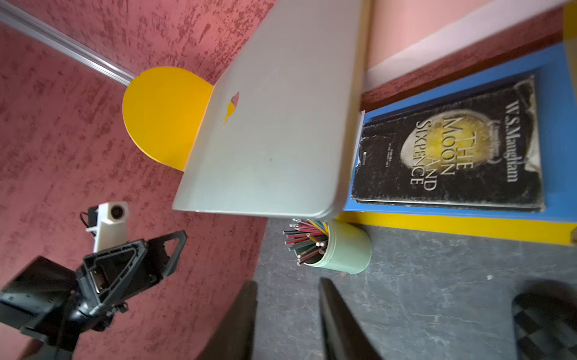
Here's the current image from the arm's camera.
Input: Measure the surface at (112, 227) to the surface at (433, 331), straight line.
Output: 0.556 m or so.
Input: Measure the surface at (441, 93) to the surface at (96, 98), straight line.
Output: 0.854 m or so.
Input: Measure the surface at (346, 320) to the surface at (340, 112), straight line.
Output: 0.069 m or so.
